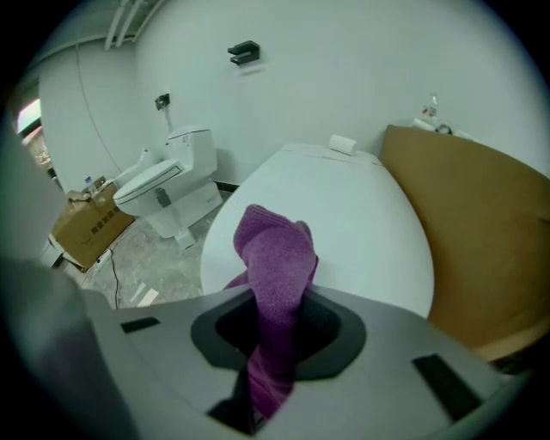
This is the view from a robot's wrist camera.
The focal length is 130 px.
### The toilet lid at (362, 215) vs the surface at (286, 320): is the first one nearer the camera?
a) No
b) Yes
a)

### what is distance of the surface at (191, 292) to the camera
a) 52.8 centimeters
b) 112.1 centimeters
a)

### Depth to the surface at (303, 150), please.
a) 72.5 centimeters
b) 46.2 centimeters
b)

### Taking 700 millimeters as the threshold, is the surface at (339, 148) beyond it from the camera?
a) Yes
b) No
b)

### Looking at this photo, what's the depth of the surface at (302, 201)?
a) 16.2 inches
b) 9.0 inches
b)

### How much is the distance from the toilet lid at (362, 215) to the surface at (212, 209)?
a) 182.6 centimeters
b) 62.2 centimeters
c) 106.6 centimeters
c)

